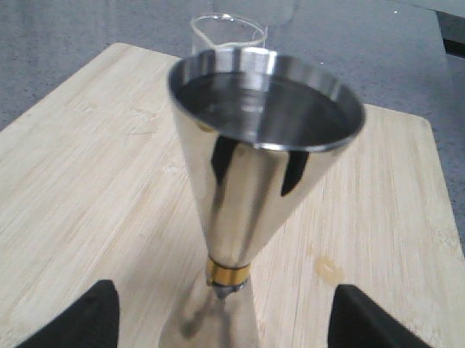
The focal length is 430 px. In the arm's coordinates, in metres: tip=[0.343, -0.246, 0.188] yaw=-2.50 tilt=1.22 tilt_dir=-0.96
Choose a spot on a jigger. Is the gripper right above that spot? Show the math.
Jigger: pixel (265, 120)
Going straight down, the gripper lands at: (226, 311)
Offset right in the image ≈ 0.005 m
Offset up in the image ≈ 0.029 m
Image right, in the arm's axes = (cos(yaw), sin(yaw)) = (cos(-2.50), sin(-2.50)) = (-0.801, -0.598)
Image up, in the arm's axes = (-sin(yaw), cos(yaw)) = (0.598, -0.801)
Move = offset right × image right + offset up × image up = 0.005 × (-0.801, -0.598) + 0.029 × (0.598, -0.801) = (0.013, -0.026) m
Goal = tip + move = (0.343, -0.246) + (0.013, -0.026) = (0.356, -0.272) m
Distance to move = √(0.013² + (-0.026)²) = 0.029 m
Lined up (within 0.02 m)? 0.029 ≥ 0.02, so no
